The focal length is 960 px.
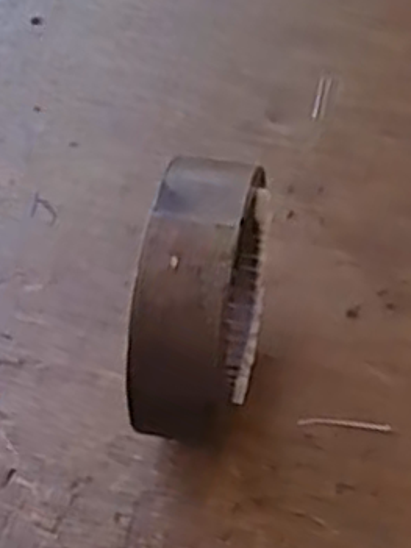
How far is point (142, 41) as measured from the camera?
26.29 inches

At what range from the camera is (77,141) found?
0.598m

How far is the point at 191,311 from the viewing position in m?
0.364

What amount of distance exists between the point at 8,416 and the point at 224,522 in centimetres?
11.7

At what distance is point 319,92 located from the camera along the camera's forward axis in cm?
62.4

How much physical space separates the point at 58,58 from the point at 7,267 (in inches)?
7.53

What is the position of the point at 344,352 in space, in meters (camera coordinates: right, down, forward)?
(0.070, 0.040, 0.485)

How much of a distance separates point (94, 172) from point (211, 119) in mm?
88

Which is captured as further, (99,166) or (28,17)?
(28,17)

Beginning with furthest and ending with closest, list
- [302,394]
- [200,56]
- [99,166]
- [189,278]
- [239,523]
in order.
[200,56] → [99,166] → [302,394] → [239,523] → [189,278]

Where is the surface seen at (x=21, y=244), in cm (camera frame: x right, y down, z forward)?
(-10.4, -1.7, 54.1)

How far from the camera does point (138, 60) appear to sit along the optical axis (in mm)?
652

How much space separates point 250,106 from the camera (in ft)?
2.028

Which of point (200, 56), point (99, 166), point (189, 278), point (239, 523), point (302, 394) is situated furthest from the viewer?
point (200, 56)

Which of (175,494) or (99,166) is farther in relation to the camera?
(99,166)

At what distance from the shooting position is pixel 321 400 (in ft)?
1.530

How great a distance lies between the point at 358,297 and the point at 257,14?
264 millimetres

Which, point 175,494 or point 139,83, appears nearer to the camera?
point 175,494

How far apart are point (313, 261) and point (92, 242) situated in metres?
0.122

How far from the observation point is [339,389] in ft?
1.542

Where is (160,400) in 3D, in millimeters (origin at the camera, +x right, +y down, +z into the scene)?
(-18, 50, 375)

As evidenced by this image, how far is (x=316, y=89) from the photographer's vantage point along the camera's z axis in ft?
2.052

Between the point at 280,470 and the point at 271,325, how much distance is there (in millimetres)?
84
